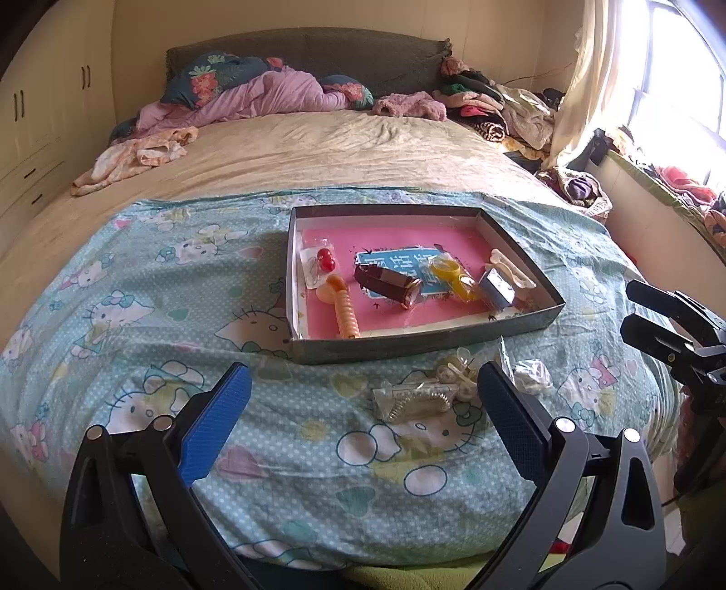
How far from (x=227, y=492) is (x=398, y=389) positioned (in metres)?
0.161

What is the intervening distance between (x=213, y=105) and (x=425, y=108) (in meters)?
1.102

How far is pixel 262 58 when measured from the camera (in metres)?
1.231

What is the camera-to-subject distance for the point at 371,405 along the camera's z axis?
21.8 cm

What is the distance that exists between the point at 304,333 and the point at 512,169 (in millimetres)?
928

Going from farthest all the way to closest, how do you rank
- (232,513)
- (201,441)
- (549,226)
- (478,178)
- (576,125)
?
1. (576,125)
2. (478,178)
3. (549,226)
4. (232,513)
5. (201,441)

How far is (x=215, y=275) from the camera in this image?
11.94 inches

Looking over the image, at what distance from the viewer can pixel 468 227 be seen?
43.4cm

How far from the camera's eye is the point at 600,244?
0.481 m

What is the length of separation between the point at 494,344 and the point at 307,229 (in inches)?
11.13

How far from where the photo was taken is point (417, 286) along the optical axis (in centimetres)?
27.7

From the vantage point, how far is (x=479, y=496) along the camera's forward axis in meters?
0.164

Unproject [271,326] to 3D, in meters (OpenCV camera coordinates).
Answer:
(-0.089, 0.036, 0.263)

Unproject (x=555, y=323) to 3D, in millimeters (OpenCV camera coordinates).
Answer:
(248, 43, 297)

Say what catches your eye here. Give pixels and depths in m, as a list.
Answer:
- small blue box (497, 288): 0.279 m
- shallow grey box (522, 323): 0.259 m
- brown watch (390, 284): 0.271 m

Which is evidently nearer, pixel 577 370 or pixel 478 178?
pixel 577 370

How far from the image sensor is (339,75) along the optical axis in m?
1.230

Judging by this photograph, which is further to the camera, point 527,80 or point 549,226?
point 527,80
